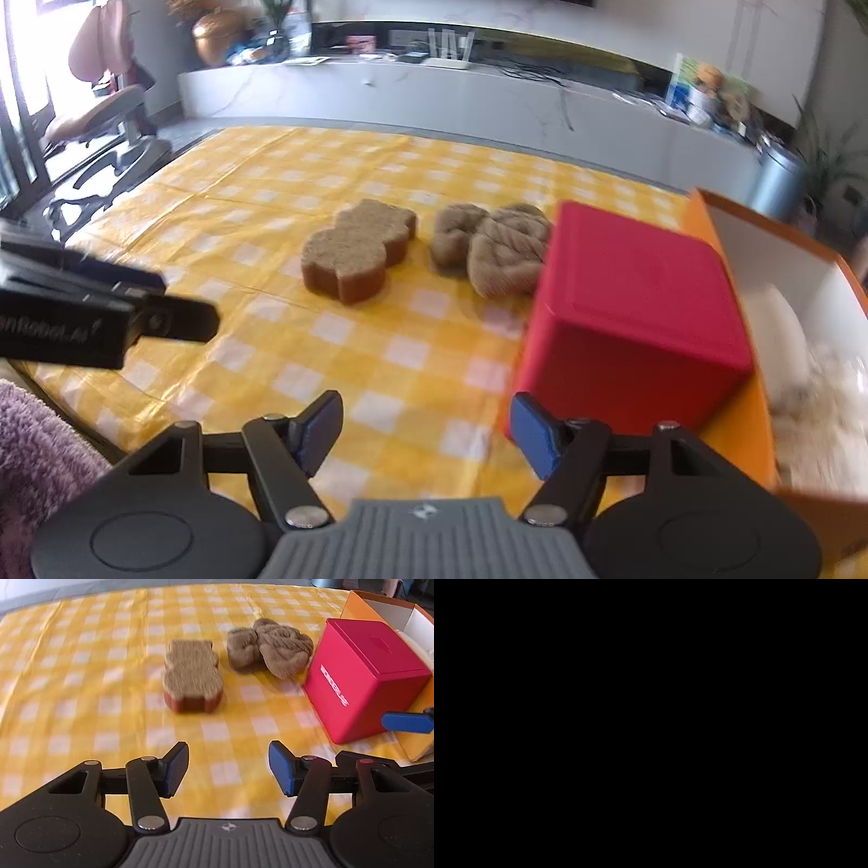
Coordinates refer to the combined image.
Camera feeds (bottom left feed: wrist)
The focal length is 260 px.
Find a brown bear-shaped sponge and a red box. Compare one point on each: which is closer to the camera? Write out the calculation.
Brown bear-shaped sponge: pixel (192, 675), depth ≈ 31.7 cm
Red box: pixel (366, 678), depth ≈ 24.2 cm
Comparison: 24.2 < 31.7
Closer to the camera: red box
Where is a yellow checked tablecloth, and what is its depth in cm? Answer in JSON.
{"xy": [70, 669], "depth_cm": 34.3}
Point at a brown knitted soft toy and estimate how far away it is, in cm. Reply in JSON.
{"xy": [270, 650], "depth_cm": 35.5}
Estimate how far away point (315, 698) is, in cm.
34.3
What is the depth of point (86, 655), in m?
0.37
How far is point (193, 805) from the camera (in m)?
0.23
